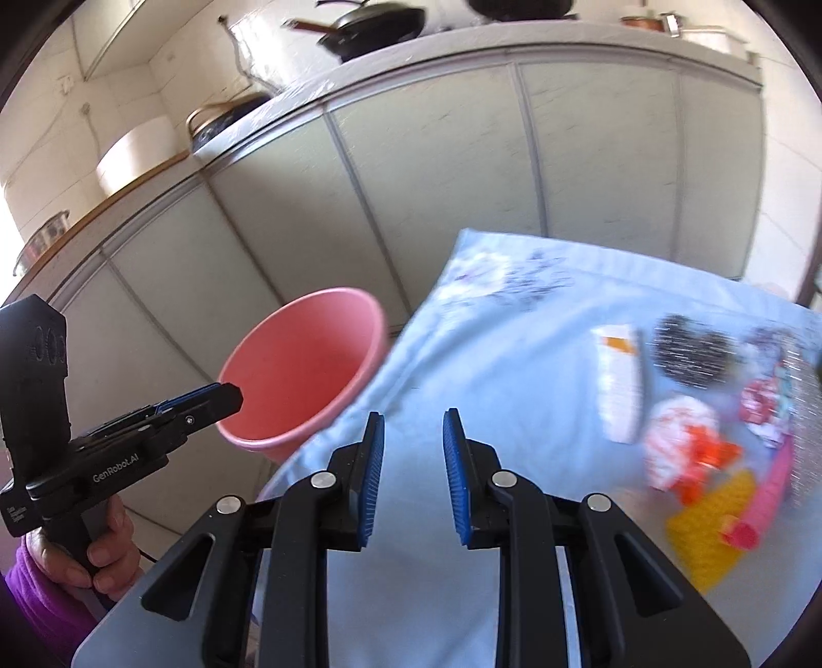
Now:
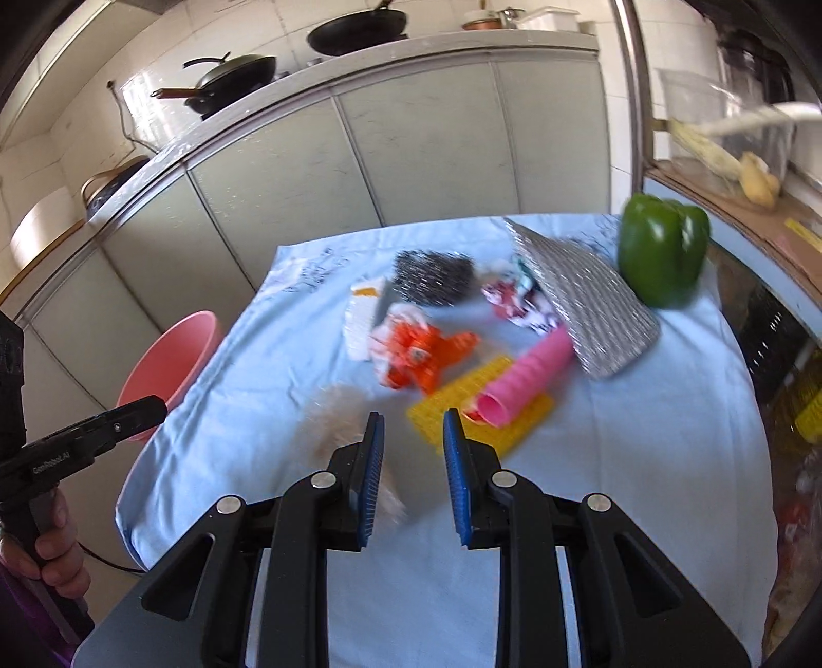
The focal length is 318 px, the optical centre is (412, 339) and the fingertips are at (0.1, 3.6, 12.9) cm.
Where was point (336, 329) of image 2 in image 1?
[574, 381]
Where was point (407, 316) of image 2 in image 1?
[707, 423]
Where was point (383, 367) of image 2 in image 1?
[668, 474]
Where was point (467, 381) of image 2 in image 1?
[720, 493]
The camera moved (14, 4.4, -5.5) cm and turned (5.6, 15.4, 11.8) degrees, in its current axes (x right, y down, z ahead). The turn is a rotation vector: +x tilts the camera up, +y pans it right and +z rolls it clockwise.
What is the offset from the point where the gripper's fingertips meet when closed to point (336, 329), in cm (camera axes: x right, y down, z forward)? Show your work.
Same point in image 1: (574, 381)
Lens distortion: too large to triangulate
Depth by eye ~ 29.3 cm
Right of the camera = (x - centre x) * depth / focal length = (336 - 412) * 29.3 / 318 = -7.0 cm
Down from the camera = (y - centre y) * depth / focal length = (329 - 339) * 29.3 / 318 = -0.9 cm
From the fingertips = (right, down, depth) - fingertips = (-7.0, -0.9, 29.3) - (0.1, 3.6, 12.9) = (-7.1, -4.5, 16.4) cm
Between the fingers? no
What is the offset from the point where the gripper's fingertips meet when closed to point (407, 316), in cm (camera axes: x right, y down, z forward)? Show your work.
Same point in image 1: (707, 423)
Lens distortion: too large to triangulate
Depth by eye ~ 21.1 cm
Right of the camera = (x - centre x) * depth / focal length = (407 - 412) * 21.1 / 318 = -0.3 cm
Down from the camera = (y - centre y) * depth / focal length = (316 - 339) * 21.1 / 318 = -1.5 cm
From the fingertips = (right, down, depth) - fingertips = (-0.3, -1.5, 21.1) - (0.1, 3.6, 12.9) = (-0.4, -5.1, 8.2) cm
Between the fingers? no
